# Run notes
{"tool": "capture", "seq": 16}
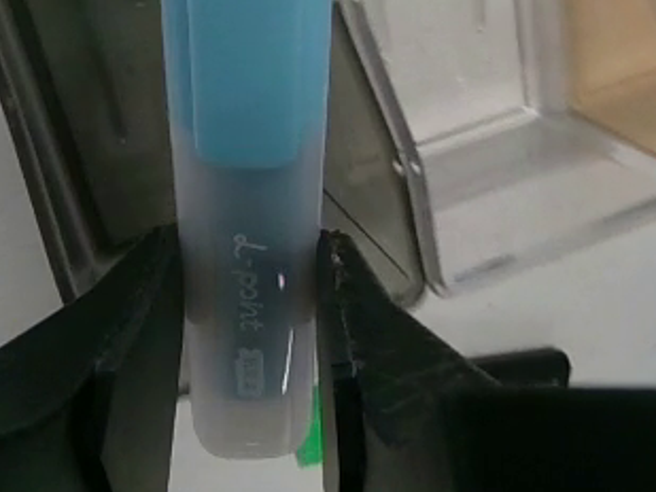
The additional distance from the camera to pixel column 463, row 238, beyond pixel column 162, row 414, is 17.1 cm.
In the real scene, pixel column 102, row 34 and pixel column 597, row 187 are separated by 17.9 cm, point to point.
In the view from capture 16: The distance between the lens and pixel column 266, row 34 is 10.9 cm.
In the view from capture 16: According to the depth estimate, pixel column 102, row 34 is 21.1 cm from the camera.
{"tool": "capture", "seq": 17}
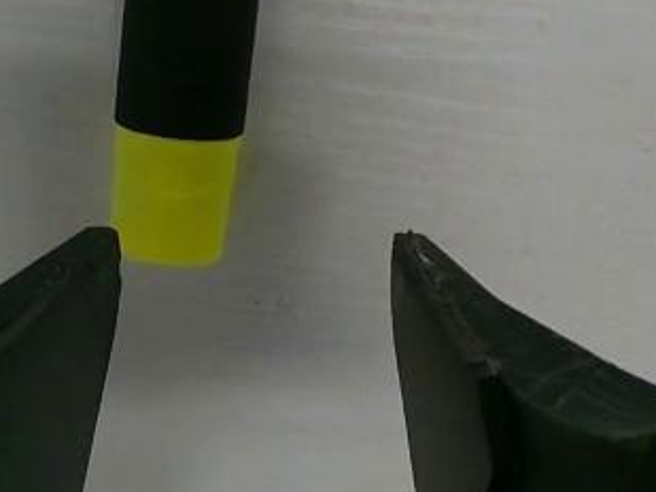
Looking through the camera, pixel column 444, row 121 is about 19.3 cm away.
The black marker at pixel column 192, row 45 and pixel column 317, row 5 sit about 3.1 cm from each other.
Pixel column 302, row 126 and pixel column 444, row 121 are 3.3 cm apart.
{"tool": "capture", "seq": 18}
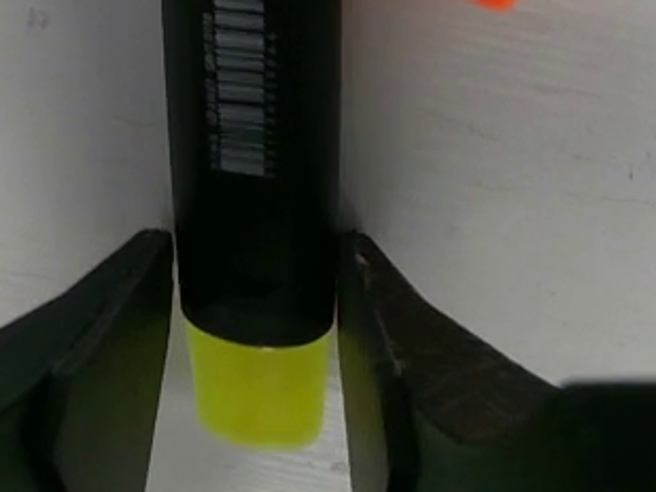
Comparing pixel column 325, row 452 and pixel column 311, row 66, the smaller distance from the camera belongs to pixel column 311, row 66.
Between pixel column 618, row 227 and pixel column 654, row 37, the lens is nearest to pixel column 654, row 37.
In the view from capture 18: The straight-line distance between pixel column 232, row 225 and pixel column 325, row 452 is 8.4 cm.
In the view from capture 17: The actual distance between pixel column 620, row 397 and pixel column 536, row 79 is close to 12.5 cm.
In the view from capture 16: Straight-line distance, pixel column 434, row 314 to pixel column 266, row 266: 16.9 cm.
